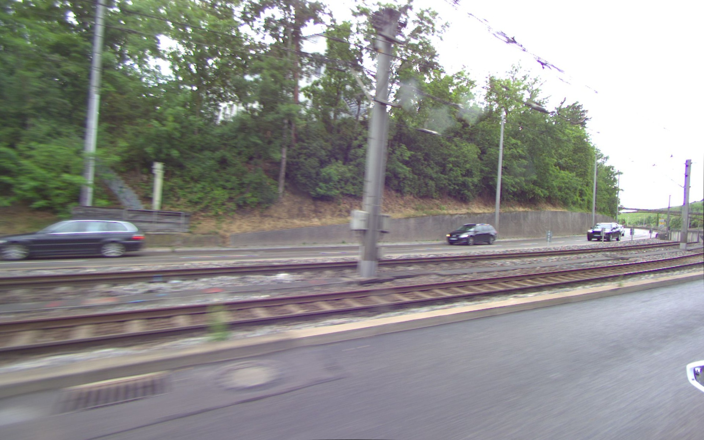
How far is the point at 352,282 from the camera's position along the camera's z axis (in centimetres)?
916

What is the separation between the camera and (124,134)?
2065 centimetres

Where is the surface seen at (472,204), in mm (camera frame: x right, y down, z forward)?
(11016, -1631, 33709)

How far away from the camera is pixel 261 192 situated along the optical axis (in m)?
21.0

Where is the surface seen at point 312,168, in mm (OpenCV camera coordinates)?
(-2681, -3275, 22748)

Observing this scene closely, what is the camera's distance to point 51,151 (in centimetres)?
1577

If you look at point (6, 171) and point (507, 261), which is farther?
point (6, 171)

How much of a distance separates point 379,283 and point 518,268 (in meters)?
6.45

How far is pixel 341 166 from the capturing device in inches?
965

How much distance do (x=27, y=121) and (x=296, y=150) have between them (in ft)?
44.0

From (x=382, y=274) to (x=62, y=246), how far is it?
1149 cm

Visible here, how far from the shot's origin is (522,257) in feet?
48.1

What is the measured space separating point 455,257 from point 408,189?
1664 cm

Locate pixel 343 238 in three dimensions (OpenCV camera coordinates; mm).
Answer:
(-665, 949, 22220)

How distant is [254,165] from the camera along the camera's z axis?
20806mm

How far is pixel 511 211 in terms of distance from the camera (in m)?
35.7

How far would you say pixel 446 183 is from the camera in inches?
1212

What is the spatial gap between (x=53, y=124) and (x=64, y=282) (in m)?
13.6

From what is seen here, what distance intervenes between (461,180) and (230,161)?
20.0 meters

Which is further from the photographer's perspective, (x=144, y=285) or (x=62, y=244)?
(x=62, y=244)

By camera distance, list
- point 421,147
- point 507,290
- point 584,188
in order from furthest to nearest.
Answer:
point 584,188 → point 421,147 → point 507,290

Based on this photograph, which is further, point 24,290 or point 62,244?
point 62,244

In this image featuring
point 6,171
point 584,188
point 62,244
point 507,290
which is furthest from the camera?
point 584,188
